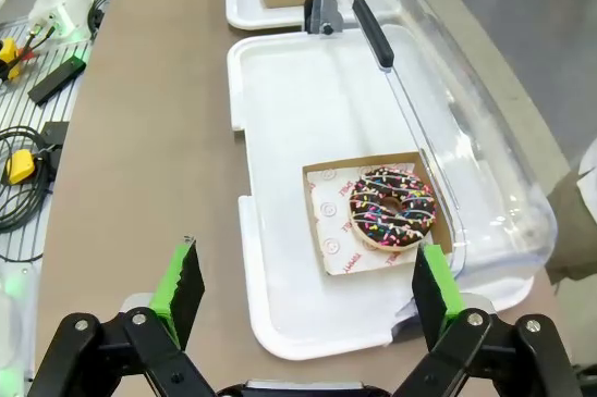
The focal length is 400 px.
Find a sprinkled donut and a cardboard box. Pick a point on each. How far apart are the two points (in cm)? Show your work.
Sprinkled donut: at (391, 203), depth: about 40.3 cm
Cardboard box: at (345, 252), depth: about 40.3 cm
Difference across the image: about 7.0 cm
Depth difference = 40.3 - 40.3 = 0.0 cm
Straight-line distance = sqrt(difference across the image^2 + depth difference^2) = sqrt(7.0^2 + 0.0^2) = 7.0 cm
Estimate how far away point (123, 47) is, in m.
0.637
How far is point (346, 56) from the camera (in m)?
0.593
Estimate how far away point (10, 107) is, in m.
0.763
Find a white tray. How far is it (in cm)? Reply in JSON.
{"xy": [304, 89], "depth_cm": 54.9}
